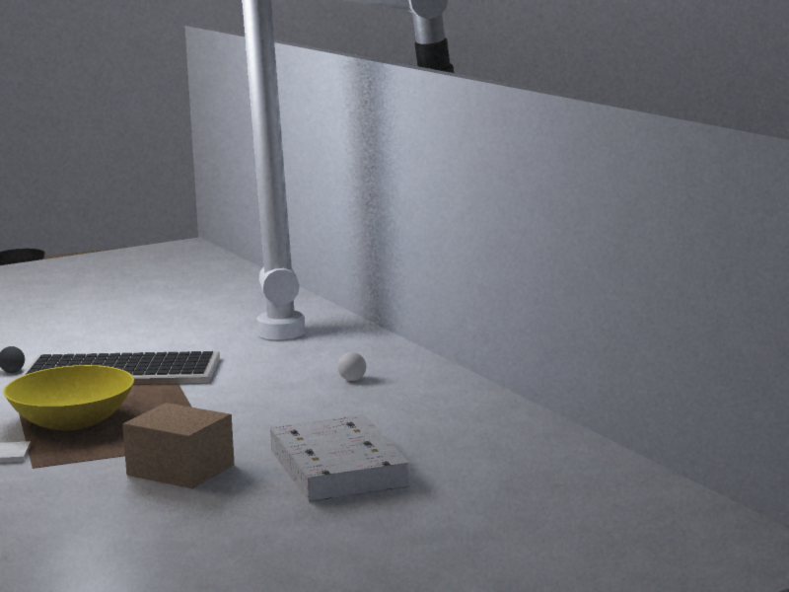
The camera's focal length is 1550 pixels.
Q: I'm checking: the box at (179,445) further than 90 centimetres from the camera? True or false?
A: true
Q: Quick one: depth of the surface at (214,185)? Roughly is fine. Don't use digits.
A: three hundred twenty-nine centimetres
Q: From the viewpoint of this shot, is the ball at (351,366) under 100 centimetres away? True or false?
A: false
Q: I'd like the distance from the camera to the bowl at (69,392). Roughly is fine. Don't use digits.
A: two hundred thirty-three centimetres
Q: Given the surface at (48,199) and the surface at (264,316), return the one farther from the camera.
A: the surface at (48,199)
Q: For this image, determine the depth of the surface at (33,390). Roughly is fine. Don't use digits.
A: two hundred thirty-one centimetres
